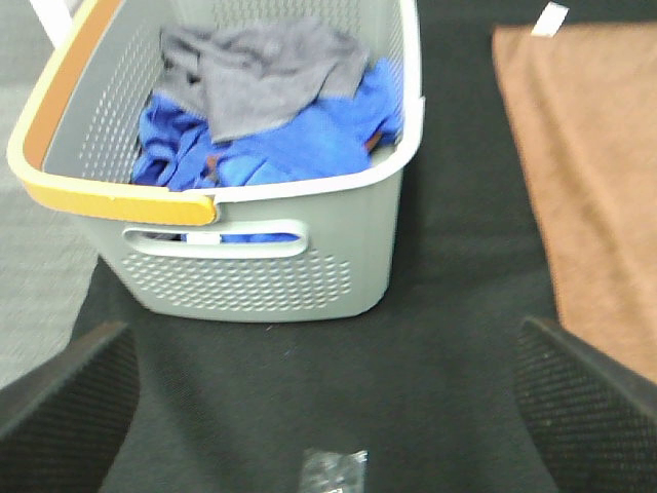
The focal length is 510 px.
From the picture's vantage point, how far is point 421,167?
21.10 inches

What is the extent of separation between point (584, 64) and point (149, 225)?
0.55 metres

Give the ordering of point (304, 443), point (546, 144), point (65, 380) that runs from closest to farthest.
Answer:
point (65, 380) → point (304, 443) → point (546, 144)

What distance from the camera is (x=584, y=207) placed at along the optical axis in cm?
48.8

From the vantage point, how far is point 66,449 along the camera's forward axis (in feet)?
0.29

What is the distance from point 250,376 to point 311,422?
0.207ft

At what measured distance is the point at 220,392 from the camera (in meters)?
0.41

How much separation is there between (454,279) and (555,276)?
0.09 metres

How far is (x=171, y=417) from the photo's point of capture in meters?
0.40

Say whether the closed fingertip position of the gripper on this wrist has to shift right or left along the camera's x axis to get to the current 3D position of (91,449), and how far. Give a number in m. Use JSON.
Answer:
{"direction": "left", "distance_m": 0.045}

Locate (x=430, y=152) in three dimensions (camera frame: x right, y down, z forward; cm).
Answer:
(11.2, -7.7, 54.8)

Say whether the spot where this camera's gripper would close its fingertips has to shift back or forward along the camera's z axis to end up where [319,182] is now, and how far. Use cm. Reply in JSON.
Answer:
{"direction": "forward", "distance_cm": 16.5}

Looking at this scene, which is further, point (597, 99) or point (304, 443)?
point (597, 99)

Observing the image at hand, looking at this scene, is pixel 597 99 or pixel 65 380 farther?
pixel 597 99

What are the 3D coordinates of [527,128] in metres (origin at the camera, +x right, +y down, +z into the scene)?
(0.219, -0.104, 0.556)

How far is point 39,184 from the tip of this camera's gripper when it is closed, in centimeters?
25.3

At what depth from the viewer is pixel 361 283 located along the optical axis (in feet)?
1.29

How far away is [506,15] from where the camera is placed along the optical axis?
680 millimetres

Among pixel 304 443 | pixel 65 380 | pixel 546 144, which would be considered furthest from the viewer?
pixel 546 144

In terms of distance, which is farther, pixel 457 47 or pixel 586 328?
pixel 457 47

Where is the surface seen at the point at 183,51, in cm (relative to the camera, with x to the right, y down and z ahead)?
(-15.3, -18.3, 54.2)

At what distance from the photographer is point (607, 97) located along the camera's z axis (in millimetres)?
574

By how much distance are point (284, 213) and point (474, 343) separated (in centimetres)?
21.4

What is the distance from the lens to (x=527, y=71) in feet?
2.00

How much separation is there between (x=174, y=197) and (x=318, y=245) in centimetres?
10.0

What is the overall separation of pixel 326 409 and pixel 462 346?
121 mm

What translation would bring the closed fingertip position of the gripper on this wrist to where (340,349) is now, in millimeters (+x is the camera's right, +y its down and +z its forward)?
(11, 74, 304)
